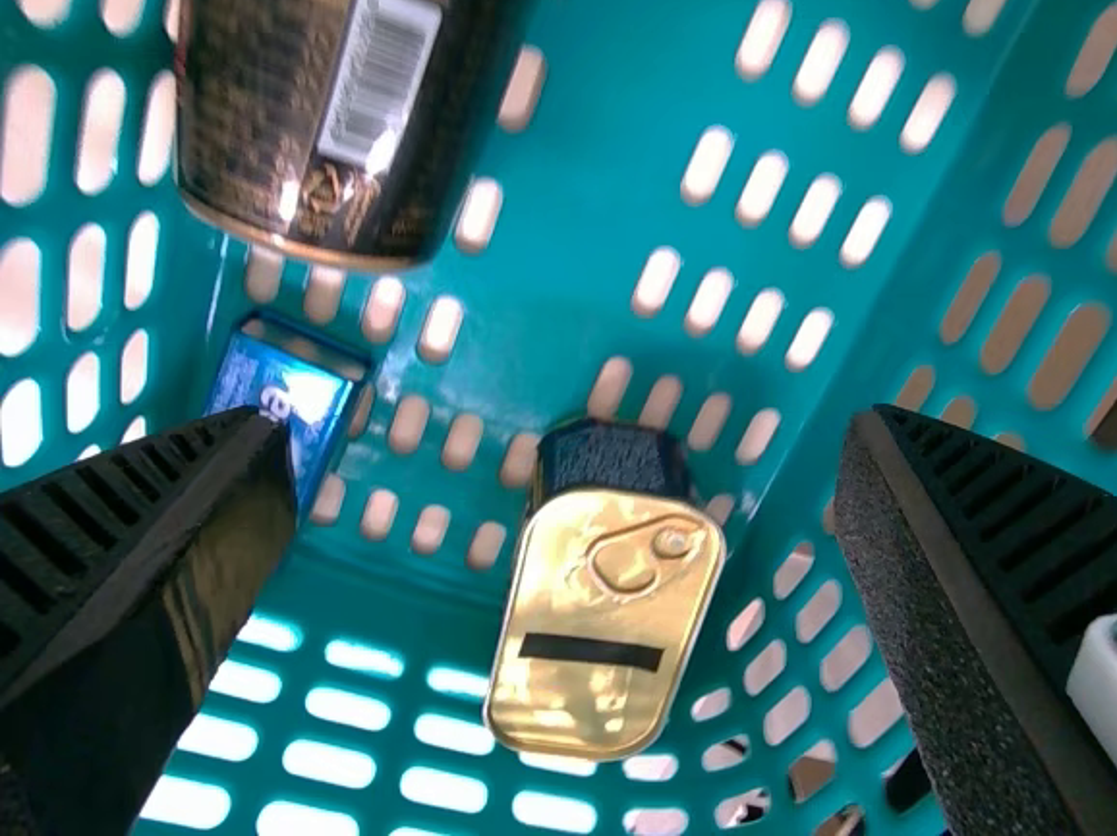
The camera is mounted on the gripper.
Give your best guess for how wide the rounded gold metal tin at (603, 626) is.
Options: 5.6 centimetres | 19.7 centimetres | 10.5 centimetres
5.6 centimetres
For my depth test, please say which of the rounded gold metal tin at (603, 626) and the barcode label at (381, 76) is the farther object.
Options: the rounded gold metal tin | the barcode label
the rounded gold metal tin
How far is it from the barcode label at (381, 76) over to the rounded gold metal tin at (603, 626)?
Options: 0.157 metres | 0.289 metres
0.157 metres
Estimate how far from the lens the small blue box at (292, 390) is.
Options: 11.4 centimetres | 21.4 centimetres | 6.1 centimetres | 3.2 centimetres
21.4 centimetres
